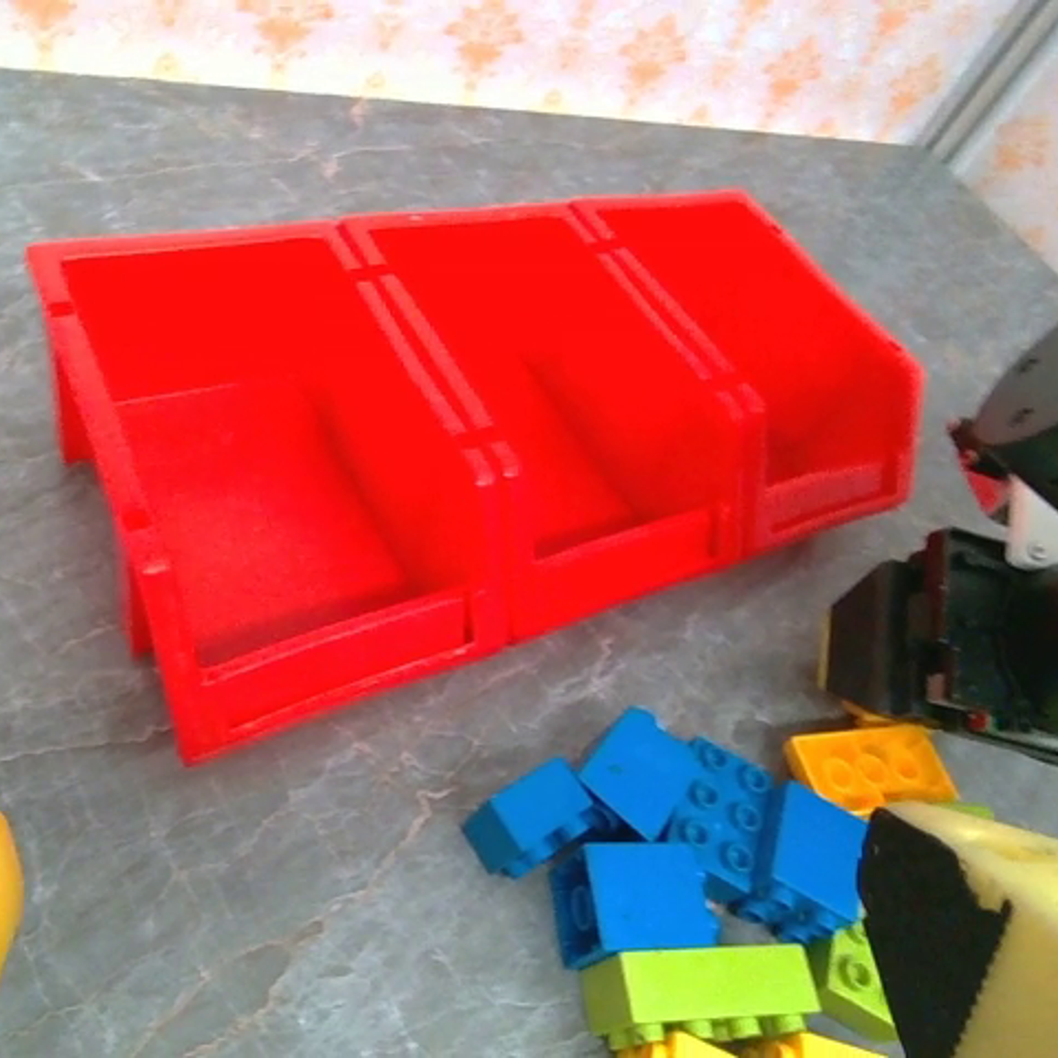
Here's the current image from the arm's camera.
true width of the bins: 18.4 centimeters
